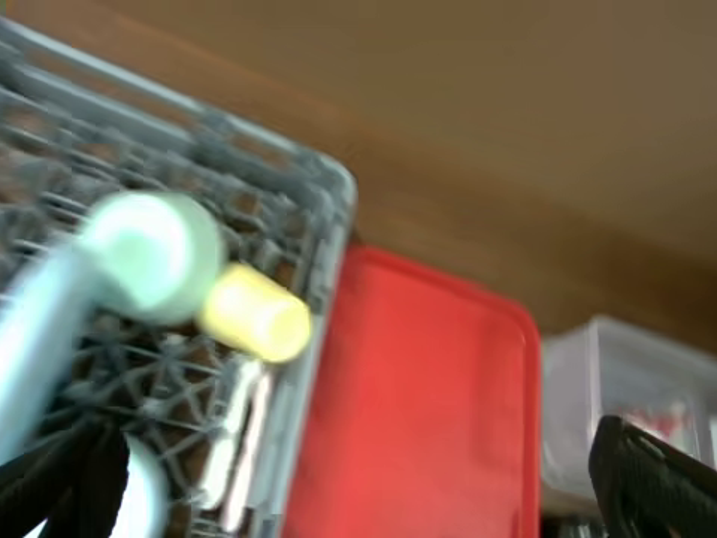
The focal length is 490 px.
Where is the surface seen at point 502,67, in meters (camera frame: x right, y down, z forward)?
(0.171, -0.238, 0.572)

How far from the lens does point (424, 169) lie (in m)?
0.681

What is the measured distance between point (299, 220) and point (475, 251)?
0.253m

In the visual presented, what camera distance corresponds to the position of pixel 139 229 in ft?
1.254

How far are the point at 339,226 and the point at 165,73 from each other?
0.299 m

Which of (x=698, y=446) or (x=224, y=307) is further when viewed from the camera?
(x=698, y=446)

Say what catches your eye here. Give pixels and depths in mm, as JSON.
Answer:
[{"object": "mint-green bowl", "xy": [150, 254], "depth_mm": 379}, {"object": "plate", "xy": [8, 359], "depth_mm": 234}, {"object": "cup", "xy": [257, 311], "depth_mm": 390}]

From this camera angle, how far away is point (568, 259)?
0.732 meters

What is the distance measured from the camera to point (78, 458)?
80 millimetres

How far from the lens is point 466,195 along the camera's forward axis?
695mm

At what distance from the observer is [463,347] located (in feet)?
1.939

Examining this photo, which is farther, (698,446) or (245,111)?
(698,446)

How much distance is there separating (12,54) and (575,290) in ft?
2.393

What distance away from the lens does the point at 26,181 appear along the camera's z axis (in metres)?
0.452

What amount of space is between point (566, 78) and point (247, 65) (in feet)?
1.286

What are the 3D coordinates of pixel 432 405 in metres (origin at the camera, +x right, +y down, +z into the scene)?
(0.084, 0.154, 0.546)

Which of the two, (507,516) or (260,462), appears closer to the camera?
(260,462)

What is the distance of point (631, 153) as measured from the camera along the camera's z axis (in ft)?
2.178
